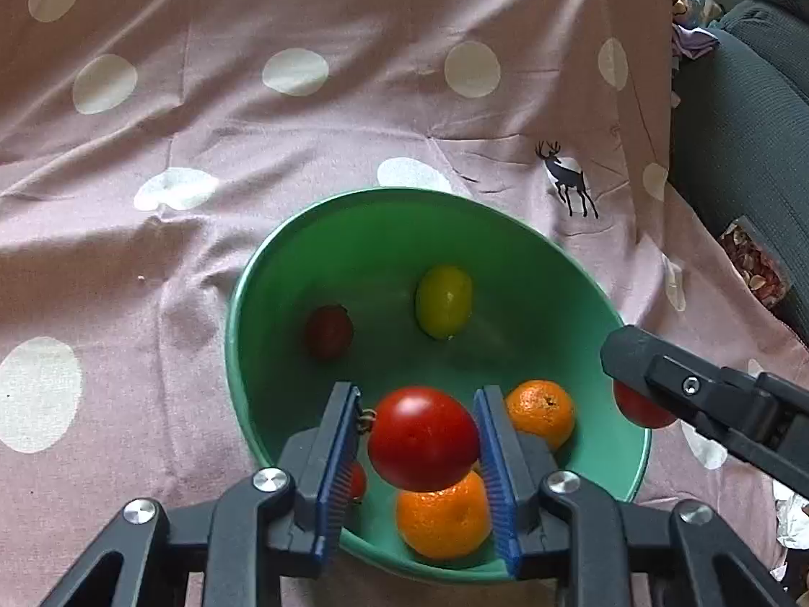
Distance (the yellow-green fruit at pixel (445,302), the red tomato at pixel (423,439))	16.8 centimeters
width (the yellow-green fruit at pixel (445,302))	3.6 centimeters
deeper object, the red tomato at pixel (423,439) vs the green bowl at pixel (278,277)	The green bowl
